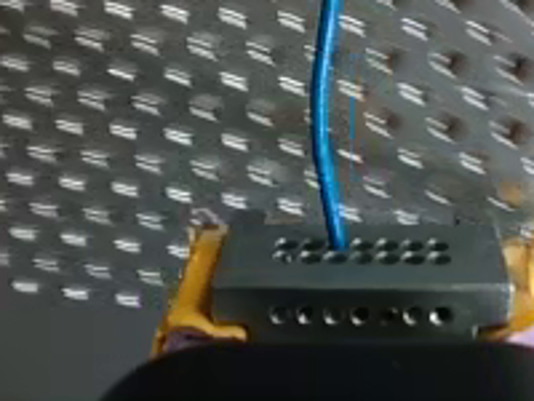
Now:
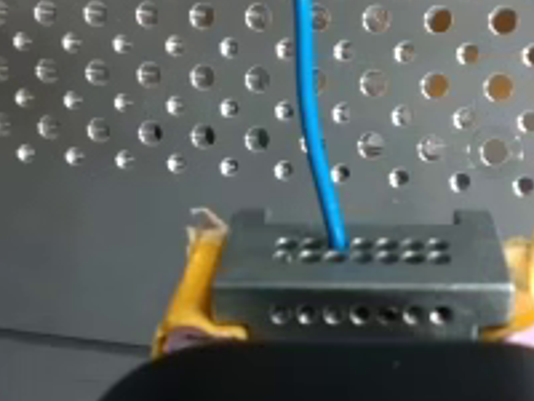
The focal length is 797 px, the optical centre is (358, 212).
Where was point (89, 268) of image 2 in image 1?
out of view
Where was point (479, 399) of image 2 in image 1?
on the gripper
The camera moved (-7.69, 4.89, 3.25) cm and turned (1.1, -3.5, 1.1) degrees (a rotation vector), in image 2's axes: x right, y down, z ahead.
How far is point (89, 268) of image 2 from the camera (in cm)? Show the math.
Match in image 1: out of view, so can't triangulate
Depth by eye ≈ 29.5 cm
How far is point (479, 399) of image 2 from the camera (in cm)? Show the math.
Match in image 1: it moves with the camera, so can't triangulate
Depth by eye ≈ 8.0 cm
